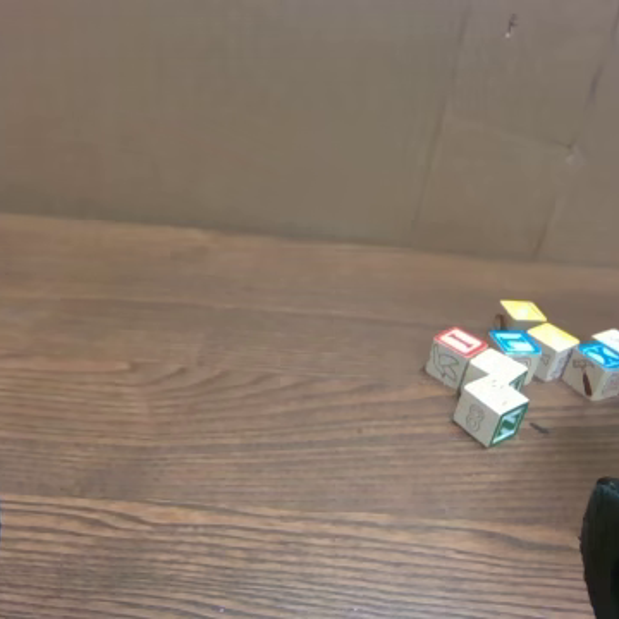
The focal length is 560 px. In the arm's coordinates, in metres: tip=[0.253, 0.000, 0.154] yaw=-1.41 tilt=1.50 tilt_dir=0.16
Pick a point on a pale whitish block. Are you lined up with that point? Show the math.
Pale whitish block: pixel (492, 406)
Going straight down, the gripper lands: below the picture
Gap right in the picture: about 0.146 m
Gap up in the picture: about 0.208 m
Picture right, in the arm's axes = (cos(yaw), sin(yaw)) = (cos(-1.41), sin(-1.41)) = (0.160, -0.987)
Picture up, in the arm's axes = (-sin(yaw), cos(yaw)) = (0.987, 0.160)
Move = gap right * picture right + gap up * picture up = 0.146 * (0.160, -0.987) + 0.208 * (0.987, 0.160) = (0.229, -0.111) m
Goal = tip + move = (0.253, 0.000) + (0.229, -0.111) = (0.482, -0.111) m
Distance to move = sqrt(0.229^2 + (-0.111)^2) = 0.254 m
Lined up (within 0.02 m)? 0.254 >= 0.02, so no
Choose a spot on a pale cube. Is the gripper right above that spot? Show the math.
Pale cube: pixel (595, 375)
Going straight down, the gripper lands: below the picture
Gap right in the picture: about 0.247 m
Gap up in the picture: about 0.266 m
Picture right, in the arm's axes = (cos(yaw), sin(yaw)) = (cos(-1.41), sin(-1.41)) = (0.160, -0.987)
Picture up, in the arm's axes = (-sin(yaw), cos(yaw)) = (0.987, 0.160)
Move = gap right * picture right + gap up * picture up = 0.247 * (0.160, -0.987) + 0.266 * (0.987, 0.160) = (0.302, -0.201) m
Goal = tip + move = (0.253, 0.000) + (0.302, -0.201) = (0.555, -0.201) m
Distance to move = sqrt(0.302^2 + (-0.201)^2) = 0.363 m
Lined up (within 0.02 m)? 0.363 >= 0.02, so no
